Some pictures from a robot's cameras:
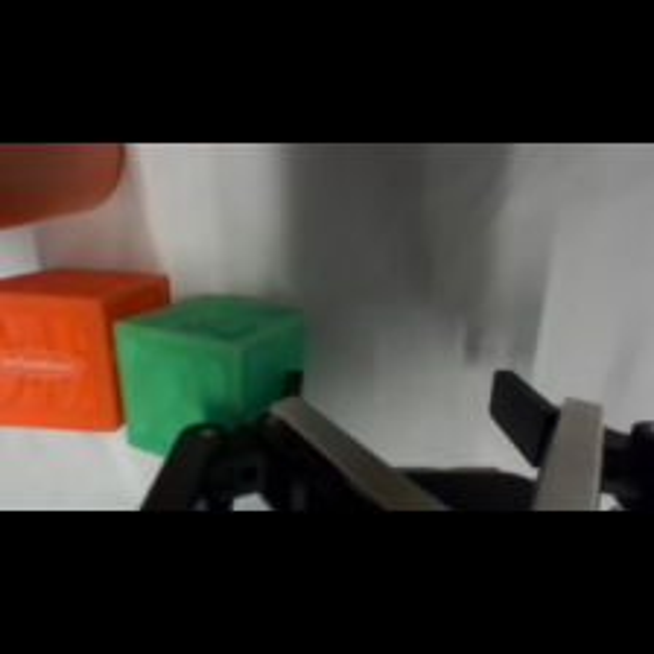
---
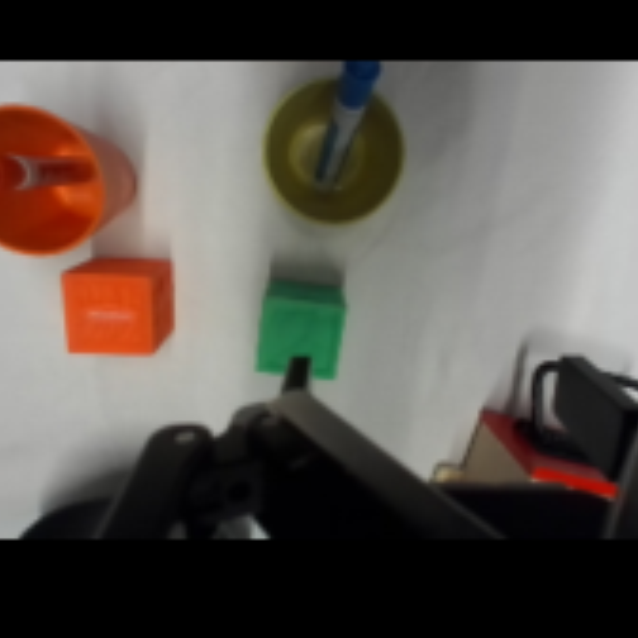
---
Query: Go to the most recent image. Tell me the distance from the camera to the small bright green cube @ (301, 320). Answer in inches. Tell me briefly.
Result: Roughly 12.3 inches from the viewpoint.
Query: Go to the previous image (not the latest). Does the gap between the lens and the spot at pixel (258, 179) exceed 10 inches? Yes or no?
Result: no
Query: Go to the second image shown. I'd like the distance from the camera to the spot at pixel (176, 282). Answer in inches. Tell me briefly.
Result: Its depth is about 14.1 inches.
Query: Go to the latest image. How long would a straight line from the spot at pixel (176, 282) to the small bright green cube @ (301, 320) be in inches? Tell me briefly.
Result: ~4.4 inches
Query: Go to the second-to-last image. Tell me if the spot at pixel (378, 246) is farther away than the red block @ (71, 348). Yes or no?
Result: yes
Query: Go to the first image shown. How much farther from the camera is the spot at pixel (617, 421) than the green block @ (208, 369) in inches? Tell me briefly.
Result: About 2.9 inches further away.
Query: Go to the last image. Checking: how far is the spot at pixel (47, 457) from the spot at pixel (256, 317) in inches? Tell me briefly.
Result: Roughly 8.4 inches in a straight line.
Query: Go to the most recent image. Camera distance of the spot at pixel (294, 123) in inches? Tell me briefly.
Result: About 12.2 inches.
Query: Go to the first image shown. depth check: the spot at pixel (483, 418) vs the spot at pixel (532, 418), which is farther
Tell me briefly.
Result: The more distant is the spot at pixel (483, 418).
